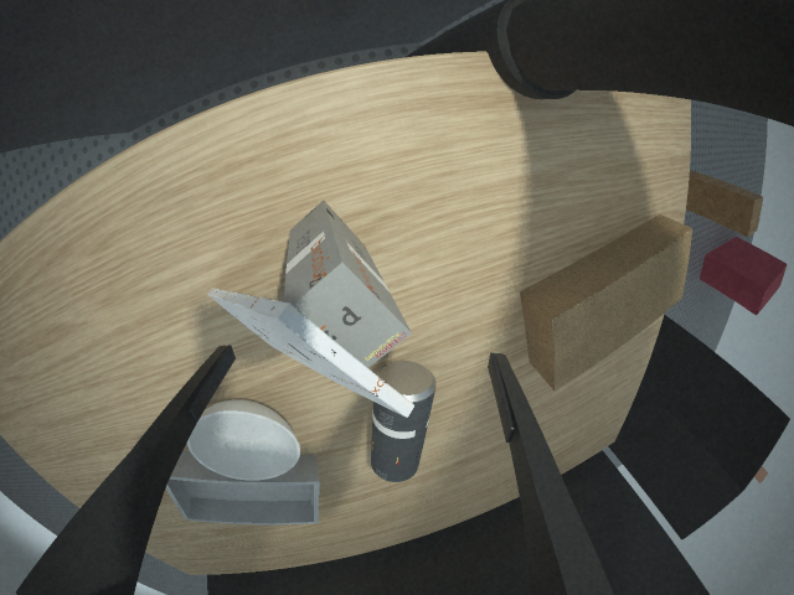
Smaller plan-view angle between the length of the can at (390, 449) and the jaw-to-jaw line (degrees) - 85 degrees
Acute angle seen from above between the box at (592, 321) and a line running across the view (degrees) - 21 degrees
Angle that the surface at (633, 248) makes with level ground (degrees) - 90 degrees
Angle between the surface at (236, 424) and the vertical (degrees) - 90 degrees
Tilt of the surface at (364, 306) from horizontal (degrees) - 0 degrees
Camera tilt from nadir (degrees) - 32 degrees
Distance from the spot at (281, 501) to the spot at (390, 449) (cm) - 21 cm
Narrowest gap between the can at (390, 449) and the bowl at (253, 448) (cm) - 7 cm
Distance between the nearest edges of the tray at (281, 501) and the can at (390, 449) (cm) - 6 cm
